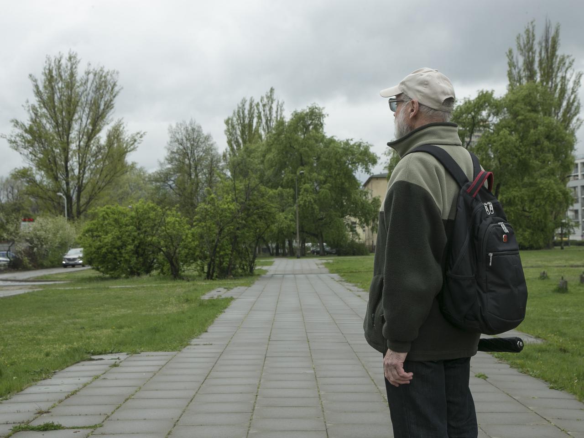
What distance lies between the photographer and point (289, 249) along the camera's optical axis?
63.3 meters

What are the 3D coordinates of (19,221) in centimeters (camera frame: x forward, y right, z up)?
(4478, -1993, -15)

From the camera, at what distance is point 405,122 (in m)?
2.65

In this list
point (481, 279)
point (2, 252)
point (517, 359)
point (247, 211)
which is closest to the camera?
point (481, 279)

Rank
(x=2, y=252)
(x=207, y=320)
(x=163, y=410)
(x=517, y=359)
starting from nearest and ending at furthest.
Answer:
(x=163, y=410) < (x=517, y=359) < (x=207, y=320) < (x=2, y=252)

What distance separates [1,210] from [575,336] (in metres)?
57.4

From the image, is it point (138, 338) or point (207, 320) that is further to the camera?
point (207, 320)

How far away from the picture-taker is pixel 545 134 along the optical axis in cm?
4494

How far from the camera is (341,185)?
54312mm

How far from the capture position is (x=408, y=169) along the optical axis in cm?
240

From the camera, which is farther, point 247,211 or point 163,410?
point 247,211

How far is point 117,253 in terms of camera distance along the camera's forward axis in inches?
1011

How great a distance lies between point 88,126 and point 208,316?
38323 mm

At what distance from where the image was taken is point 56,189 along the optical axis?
46594mm

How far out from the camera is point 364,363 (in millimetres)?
6617

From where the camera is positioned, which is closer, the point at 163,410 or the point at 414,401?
the point at 414,401

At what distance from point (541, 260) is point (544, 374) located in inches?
1188

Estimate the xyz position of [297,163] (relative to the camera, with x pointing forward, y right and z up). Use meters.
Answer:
(55.06, 0.51, 4.99)

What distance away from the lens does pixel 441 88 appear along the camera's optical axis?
2566 millimetres

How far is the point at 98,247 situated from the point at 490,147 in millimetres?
31746

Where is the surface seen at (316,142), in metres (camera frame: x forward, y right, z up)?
(55.66, 2.22, 6.96)

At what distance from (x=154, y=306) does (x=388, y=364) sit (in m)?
11.8

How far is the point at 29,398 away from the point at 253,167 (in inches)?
1949
